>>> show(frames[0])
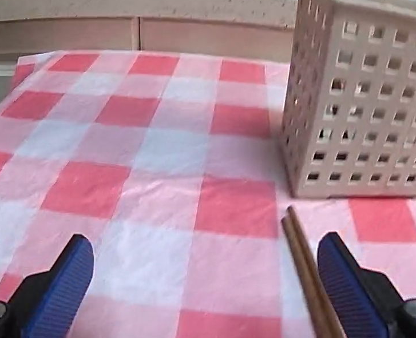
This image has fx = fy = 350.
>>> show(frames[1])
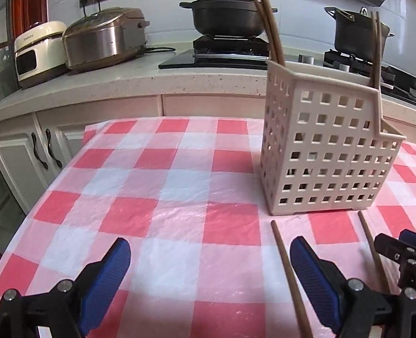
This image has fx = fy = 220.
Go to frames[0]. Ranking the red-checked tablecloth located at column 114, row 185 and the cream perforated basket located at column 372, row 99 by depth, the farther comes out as the red-checked tablecloth.
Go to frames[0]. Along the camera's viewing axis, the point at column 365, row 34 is 6.9 in out.
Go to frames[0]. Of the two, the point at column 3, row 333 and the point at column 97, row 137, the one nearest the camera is the point at column 3, row 333.
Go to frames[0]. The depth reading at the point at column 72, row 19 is 17.3 in.
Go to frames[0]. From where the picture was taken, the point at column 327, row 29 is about 7.0 in away.
